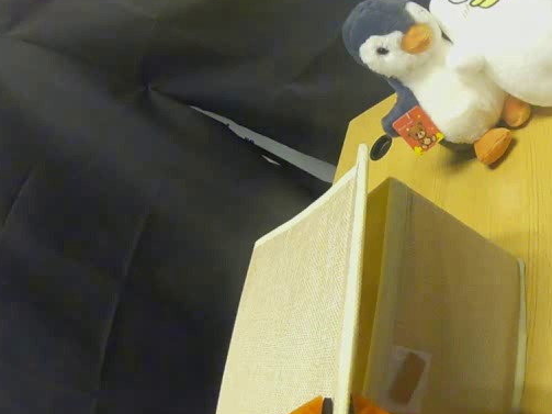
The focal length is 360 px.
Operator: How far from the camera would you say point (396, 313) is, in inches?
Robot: 6.1 in
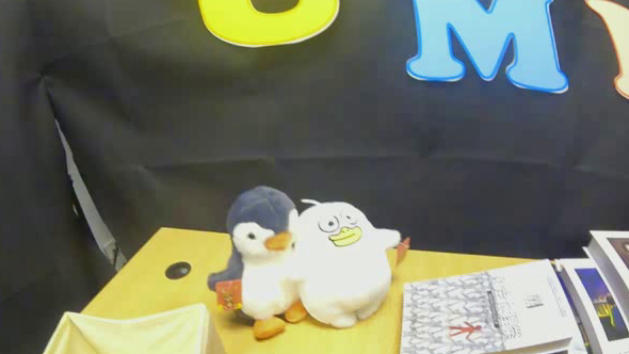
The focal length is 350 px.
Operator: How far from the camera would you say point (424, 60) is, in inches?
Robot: 24.6 in
